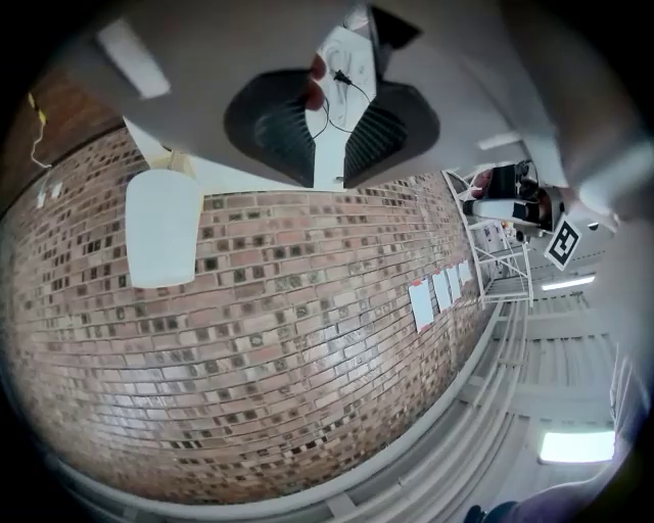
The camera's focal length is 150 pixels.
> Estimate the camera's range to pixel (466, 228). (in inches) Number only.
54.9
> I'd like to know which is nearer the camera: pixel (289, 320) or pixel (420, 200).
pixel (289, 320)
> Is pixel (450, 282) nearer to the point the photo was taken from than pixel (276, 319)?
no
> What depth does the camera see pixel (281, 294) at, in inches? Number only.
22.2
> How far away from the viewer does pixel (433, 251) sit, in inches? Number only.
40.6
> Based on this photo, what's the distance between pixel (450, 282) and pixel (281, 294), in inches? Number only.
51.0
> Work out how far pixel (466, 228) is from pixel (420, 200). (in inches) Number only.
35.6
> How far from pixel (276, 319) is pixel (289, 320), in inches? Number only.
2.0
